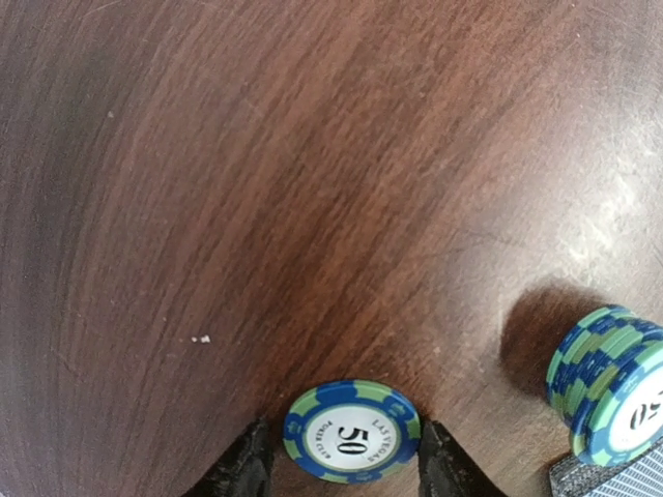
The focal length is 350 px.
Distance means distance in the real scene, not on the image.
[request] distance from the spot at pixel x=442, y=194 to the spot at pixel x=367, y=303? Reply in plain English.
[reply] I'd say 3.2cm.
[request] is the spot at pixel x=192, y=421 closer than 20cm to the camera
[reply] Yes
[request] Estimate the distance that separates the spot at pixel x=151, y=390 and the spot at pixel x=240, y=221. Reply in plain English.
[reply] It comes to 6.2cm.
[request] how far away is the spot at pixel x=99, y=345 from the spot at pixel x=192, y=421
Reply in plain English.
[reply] That's roughly 3.8cm.
